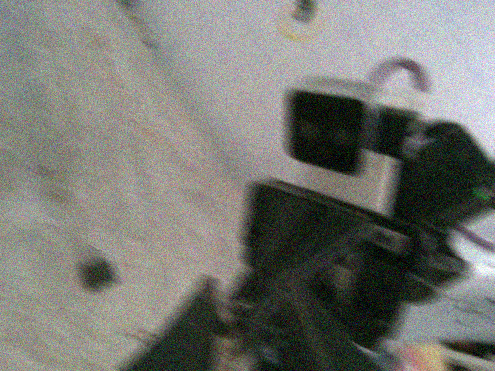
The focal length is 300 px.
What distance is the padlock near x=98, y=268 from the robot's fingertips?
~29.8 cm
